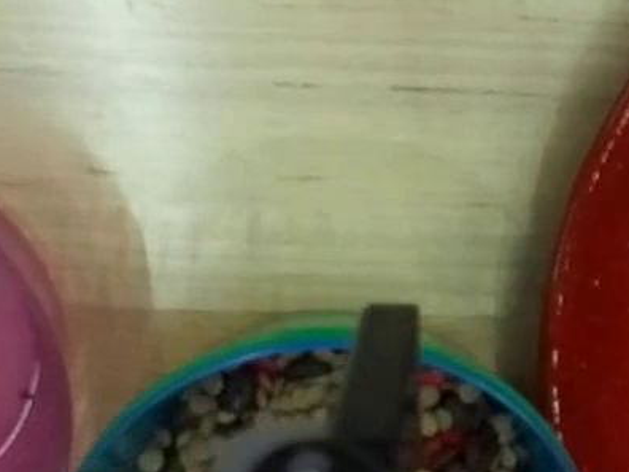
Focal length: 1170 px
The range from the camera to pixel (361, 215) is twenty-nine centimetres.
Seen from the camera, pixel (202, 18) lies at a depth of twenty-eight centimetres.
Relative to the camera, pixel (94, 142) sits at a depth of twenty-nine centimetres.
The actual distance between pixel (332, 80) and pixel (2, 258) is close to nine centimetres.
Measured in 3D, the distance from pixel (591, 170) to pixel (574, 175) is three centimetres.
